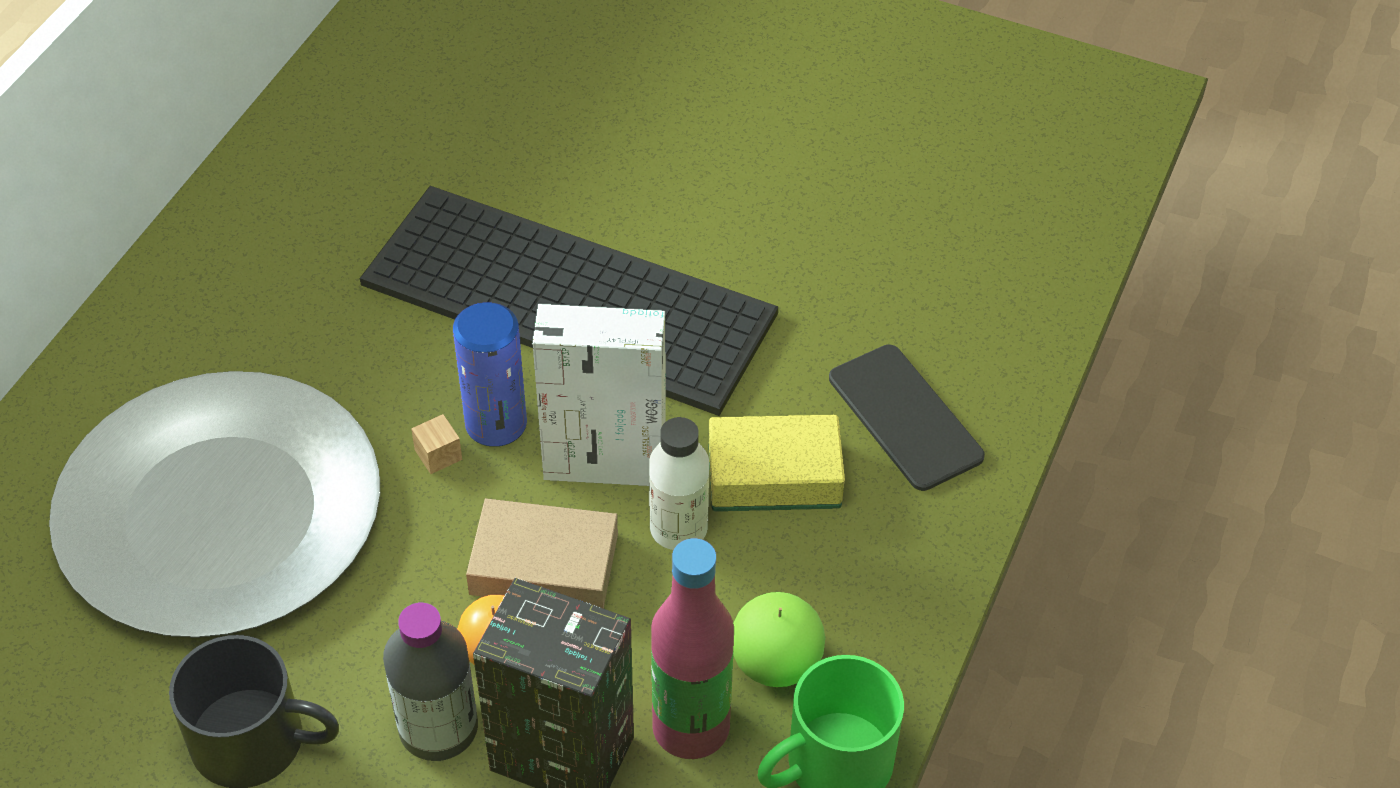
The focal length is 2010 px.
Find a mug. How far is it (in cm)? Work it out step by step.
Pixel: (235, 701)
Edges: (202, 644), (283, 770)
Apparent size = √((283 - 202)² + (770 - 644)²) = 150 px
Real size ≈ 11.3 cm
Depth = focal length · real size / apparent size = 2010 · 11.3 / 150 = 151.4 cm
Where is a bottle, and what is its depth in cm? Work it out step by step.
Pixel: (692, 658)
Edges: (651, 649), (733, 649)
Apparent size = 733 - 651 = 82 px
Real size ≈ 5.9 cm
Depth = focal length · real size / apparent size = 2010 · 5.9 / 82 = 144.6 cm
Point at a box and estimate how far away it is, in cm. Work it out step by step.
Pixel: (599, 392)
Edges: (537, 395), (664, 395)
Apparent size = 664 - 537 = 127 px
Real size ≈ 10.2 cm
Depth = focal length · real size / apparent size = 2010 · 10.2 / 127 = 161.4 cm
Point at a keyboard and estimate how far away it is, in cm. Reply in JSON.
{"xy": [568, 269], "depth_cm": 183.0}
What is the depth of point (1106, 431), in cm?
253.0
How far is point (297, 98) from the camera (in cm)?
199.1
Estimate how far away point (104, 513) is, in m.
1.665
